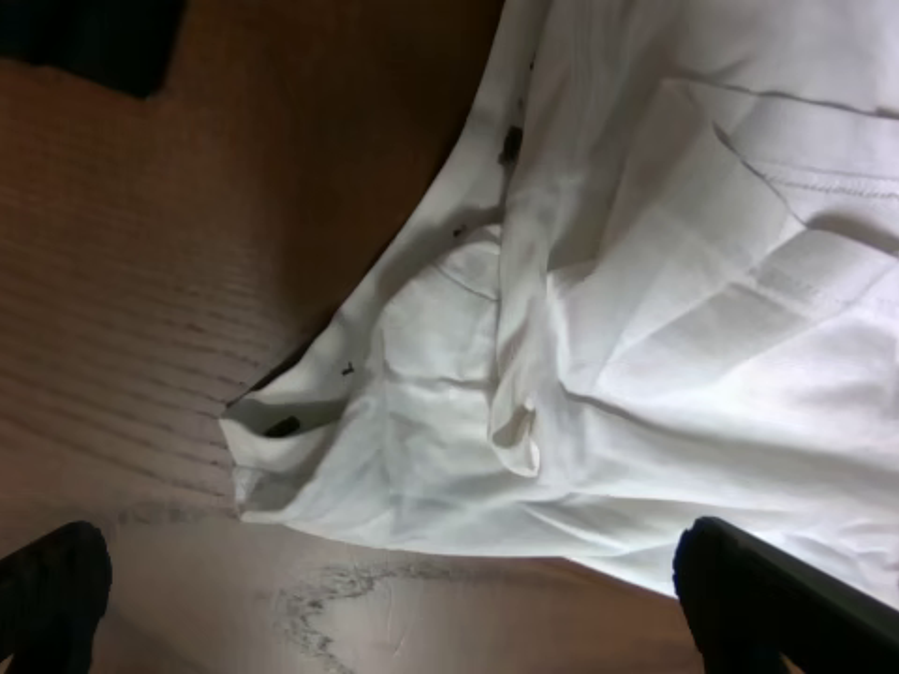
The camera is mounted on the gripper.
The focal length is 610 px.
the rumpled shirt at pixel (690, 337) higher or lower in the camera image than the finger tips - Higher.
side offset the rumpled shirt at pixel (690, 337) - Right by 0.09 m.
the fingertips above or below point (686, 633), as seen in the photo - Above.
